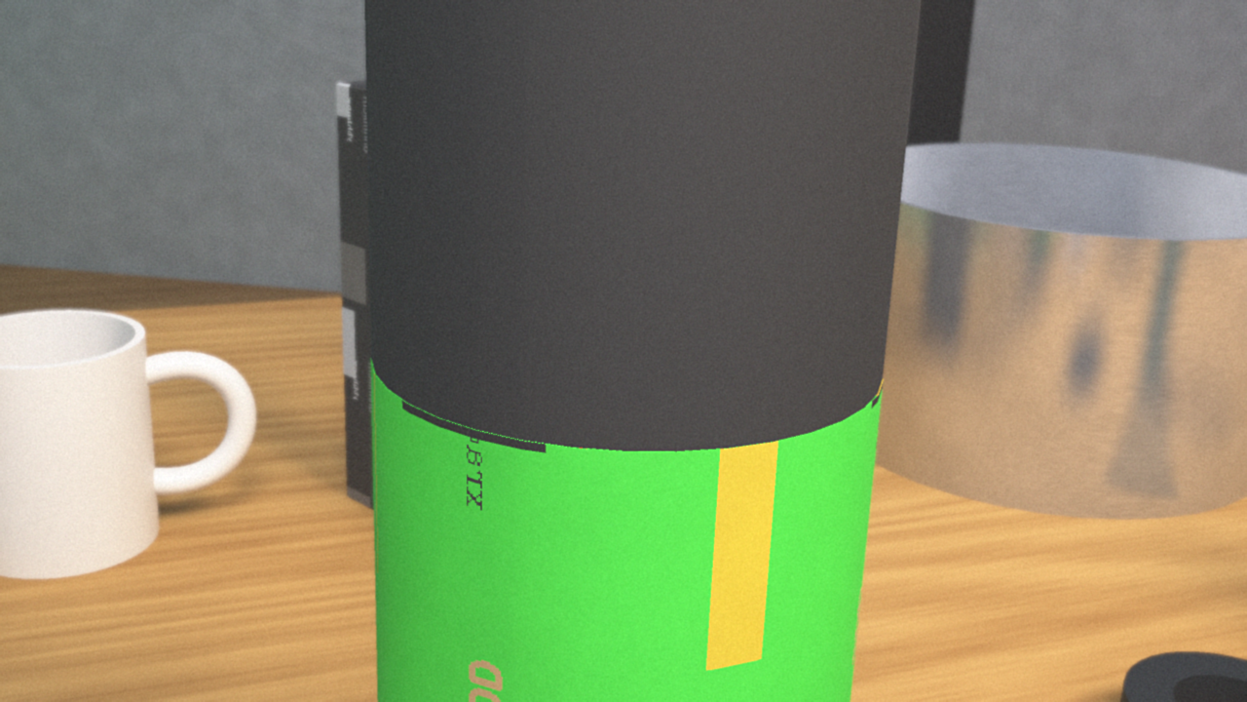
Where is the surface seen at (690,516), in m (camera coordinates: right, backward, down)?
(0.010, -0.209, 0.024)

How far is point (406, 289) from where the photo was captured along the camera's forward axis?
0.701 ft

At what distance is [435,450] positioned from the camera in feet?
0.710

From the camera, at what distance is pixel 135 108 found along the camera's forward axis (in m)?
3.374

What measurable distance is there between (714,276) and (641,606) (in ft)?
0.171

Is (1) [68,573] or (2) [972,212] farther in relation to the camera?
(2) [972,212]

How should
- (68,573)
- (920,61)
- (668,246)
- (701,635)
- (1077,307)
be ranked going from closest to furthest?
1. (668,246)
2. (701,635)
3. (68,573)
4. (1077,307)
5. (920,61)

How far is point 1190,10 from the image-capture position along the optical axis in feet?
9.648

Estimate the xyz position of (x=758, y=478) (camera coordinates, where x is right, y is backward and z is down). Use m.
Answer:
(0.020, -0.211, 0.019)

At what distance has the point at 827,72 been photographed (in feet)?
0.642

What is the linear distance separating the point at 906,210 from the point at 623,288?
38.8 cm

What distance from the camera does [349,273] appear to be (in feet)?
1.709

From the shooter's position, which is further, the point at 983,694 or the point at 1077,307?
the point at 1077,307

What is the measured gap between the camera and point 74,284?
3414mm

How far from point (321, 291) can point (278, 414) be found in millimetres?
2869

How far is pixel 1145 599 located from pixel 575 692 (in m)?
0.342

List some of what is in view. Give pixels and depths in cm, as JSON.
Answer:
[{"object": "mug", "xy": [94, 440], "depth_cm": 47.6}]

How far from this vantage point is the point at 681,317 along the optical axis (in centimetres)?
19.9
